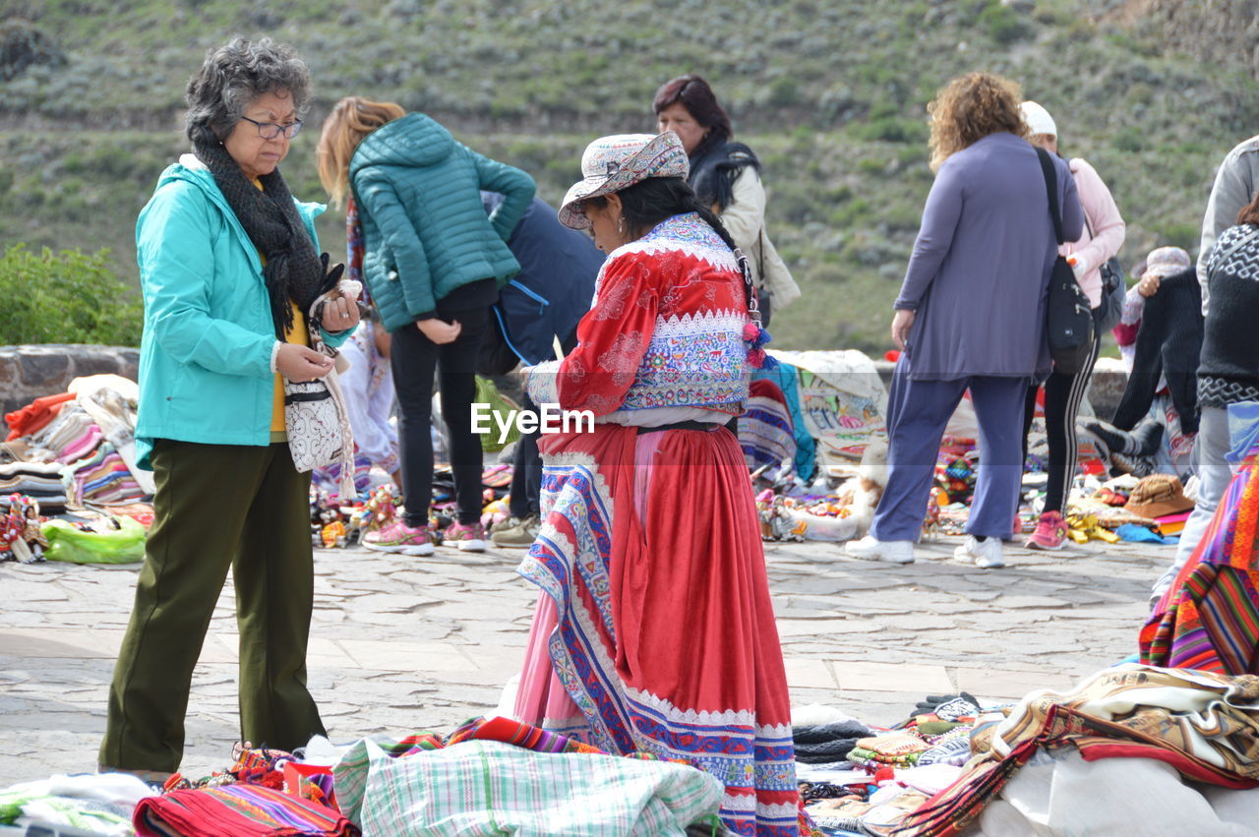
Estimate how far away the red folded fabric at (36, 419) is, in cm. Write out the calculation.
Edge pixels: (8, 430), (76, 395)
Actual span ≈ 42.0 cm
Apparent span = √((76 − 8)² + (430 − 395)²) = 76 px
Focal length ≈ 3080 px
Distance = focal length × actual span / apparent span = 3080 × 42.0 / 76 = 1702.1 cm
